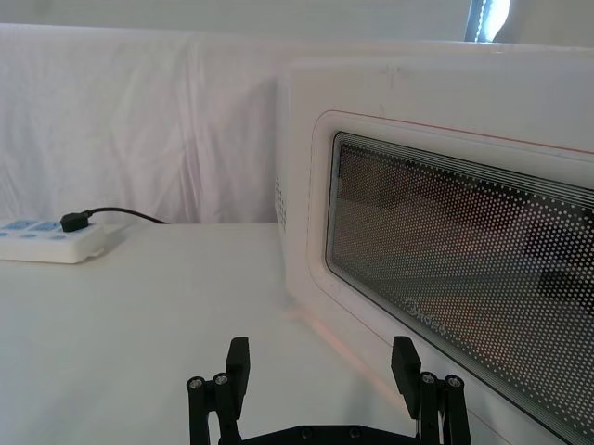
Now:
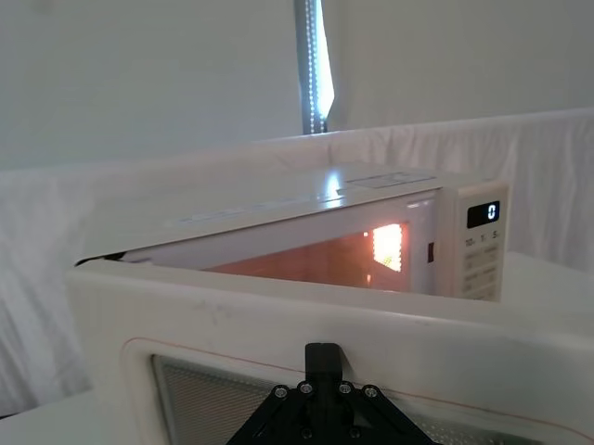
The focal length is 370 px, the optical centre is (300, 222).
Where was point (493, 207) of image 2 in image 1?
out of view
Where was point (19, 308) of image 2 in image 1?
[203, 146]
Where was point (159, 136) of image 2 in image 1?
[324, 34]
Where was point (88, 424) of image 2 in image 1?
[244, 238]
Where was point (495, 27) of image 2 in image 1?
out of view
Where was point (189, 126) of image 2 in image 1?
[353, 28]
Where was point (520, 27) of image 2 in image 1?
out of view
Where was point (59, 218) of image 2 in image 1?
[245, 76]
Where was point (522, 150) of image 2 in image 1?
out of view
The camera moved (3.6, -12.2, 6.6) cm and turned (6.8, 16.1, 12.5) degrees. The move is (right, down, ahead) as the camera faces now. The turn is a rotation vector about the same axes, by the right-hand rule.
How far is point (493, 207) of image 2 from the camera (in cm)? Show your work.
Same point in image 1: out of view, so can't triangulate
Estimated depth ~ 40.4 cm
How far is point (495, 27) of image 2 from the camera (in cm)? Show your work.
Same point in image 1: out of view, so can't triangulate
Estimated depth ~ 106.8 cm
